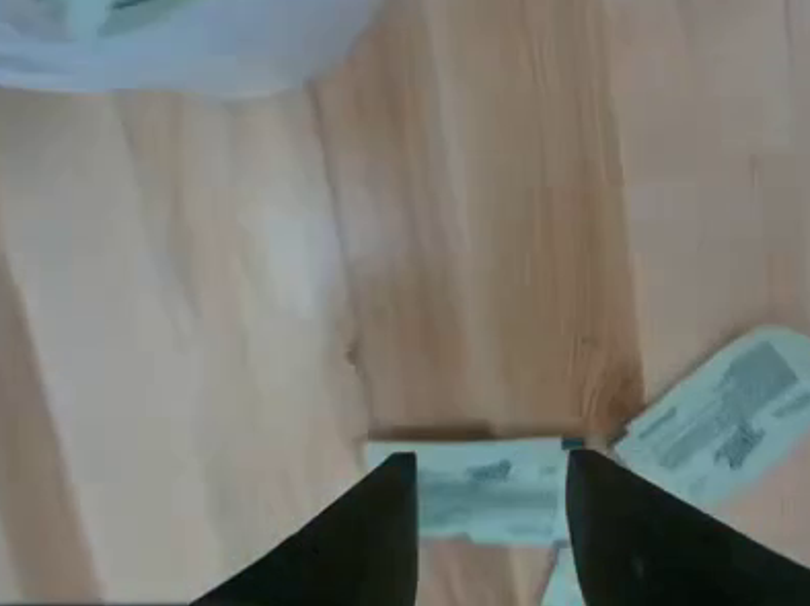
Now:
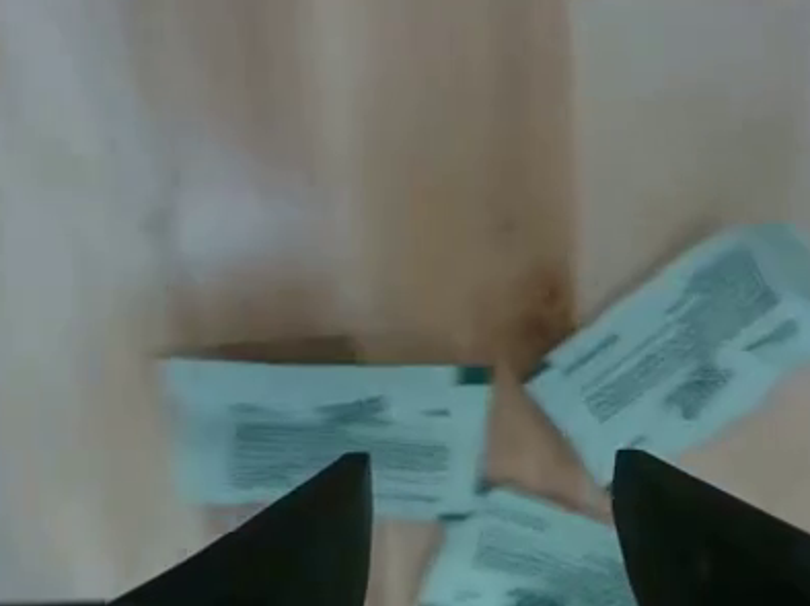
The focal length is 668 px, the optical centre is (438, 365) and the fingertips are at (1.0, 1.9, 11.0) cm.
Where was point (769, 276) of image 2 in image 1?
[789, 361]
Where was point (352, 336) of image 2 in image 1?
[489, 420]
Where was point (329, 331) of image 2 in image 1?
[473, 418]
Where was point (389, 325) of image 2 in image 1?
[514, 411]
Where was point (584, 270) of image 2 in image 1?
[650, 365]
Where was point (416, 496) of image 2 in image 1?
[536, 528]
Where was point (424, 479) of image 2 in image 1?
[540, 516]
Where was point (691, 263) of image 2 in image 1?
[729, 356]
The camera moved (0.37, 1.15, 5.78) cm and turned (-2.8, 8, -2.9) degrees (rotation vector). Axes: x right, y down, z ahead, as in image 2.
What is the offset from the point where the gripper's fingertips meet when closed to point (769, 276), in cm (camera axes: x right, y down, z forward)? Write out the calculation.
Match in image 1: (789, 361)
Lens distortion: small
With the camera's turn undone = (789, 361) rotated by (2.8, -8, 2.9) degrees = (678, 344)
Parallax in x = 678 - 769 = -91 px
Pixels from centre = 678 - 438 = 240 px
Depth = (focal length · move right - pixels from centre · move ahead) / parallax = (668 · 0.37 - 240 · 5.78) / (-91) = (247.16 - 1387.2) / (-91) = -1140.04 / (-91) = 12.5 cm
Right of the camera = (x - centre x) · depth / focal length = (769 - 438) · 12.5 / 668 = 6.2 cm
Down from the camera = (y - centre y) · depth / focal length = (276 - 365) · 12.5 / 668 = -1.7 cm
From the fingertips = (right, down, depth) - fingertips = (6.2, -1.7, 12.5) - (1.0, 1.9, 11.0) = (5.2, -3.6, 1.5) cm
Would the fingertips close on that exact spot? no
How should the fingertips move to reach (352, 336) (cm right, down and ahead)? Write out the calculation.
Match in image 1: (489, 420)
Lens distortion: small
With the camera's turn undone = (489, 420) rotated by (2.8, -8, 2.9) degrees = (394, 387)
Parallax in y = 387 - 336 = 51 px
Pixels from centre = 387 - 365 = 22 px
Depth = (focal length · move down - pixels from centre · move ahead) / parallax = (668 · 1.15 - 22 · 5.78) / 51 = (768.2 - 127.16) / 51 = 641.04 / 51 = 12.6 cm
Right of the camera = (x - centre x) · depth / focal length = (352 - 438) · 12.6 / 668 = -1.6 cm
Down from the camera = (y - centre y) · depth / focal length = (336 - 365) · 12.6 / 668 = -0.5 cm
From the fingertips = (right, down, depth) - fingertips = (-1.6, -0.5, 12.6) - (1.0, 1.9, 11.0) = (-2.6, -2.4, 1.6) cm
Would the fingertips close on that exact spot? no
